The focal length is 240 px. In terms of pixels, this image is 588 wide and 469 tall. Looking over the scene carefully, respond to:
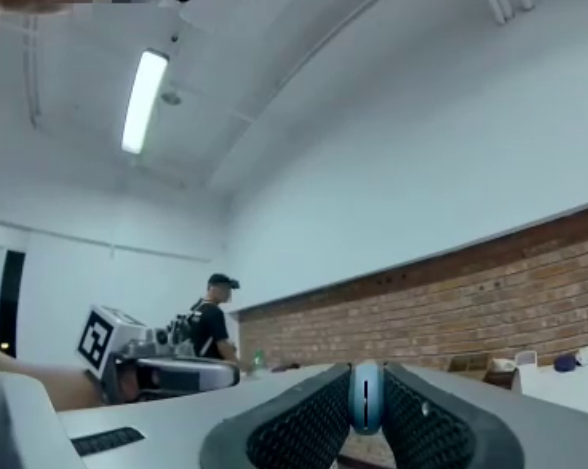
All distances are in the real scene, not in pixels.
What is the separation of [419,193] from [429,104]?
0.624 m

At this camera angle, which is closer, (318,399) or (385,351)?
(318,399)

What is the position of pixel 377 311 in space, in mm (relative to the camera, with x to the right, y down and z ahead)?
(525, 504, 1435)

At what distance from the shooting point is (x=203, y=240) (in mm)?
3397

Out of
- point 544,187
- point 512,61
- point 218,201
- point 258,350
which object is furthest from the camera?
point 218,201

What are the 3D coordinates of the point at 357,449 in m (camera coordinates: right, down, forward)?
(0.361, 1.562, 1.339)

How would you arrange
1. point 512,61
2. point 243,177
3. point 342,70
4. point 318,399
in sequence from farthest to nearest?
point 243,177 > point 342,70 > point 512,61 > point 318,399

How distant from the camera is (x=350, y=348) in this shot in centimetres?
155.1

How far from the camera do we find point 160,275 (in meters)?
2.996

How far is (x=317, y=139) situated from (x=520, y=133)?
1.670 metres

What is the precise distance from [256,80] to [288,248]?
157.2 centimetres

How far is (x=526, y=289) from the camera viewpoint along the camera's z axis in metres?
0.752

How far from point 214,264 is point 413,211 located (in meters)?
2.799

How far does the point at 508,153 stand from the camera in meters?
0.832

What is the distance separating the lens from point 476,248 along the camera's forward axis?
998mm

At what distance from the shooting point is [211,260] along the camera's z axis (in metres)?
3.348

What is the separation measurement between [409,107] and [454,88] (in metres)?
0.321

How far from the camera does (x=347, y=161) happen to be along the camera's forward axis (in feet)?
5.809

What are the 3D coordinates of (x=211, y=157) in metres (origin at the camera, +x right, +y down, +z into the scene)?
(-1.053, -0.963, 3.047)

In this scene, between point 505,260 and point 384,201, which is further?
point 384,201

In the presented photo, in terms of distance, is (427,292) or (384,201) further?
(384,201)

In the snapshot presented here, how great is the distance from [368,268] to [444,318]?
540 millimetres

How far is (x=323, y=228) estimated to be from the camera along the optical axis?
1836 millimetres
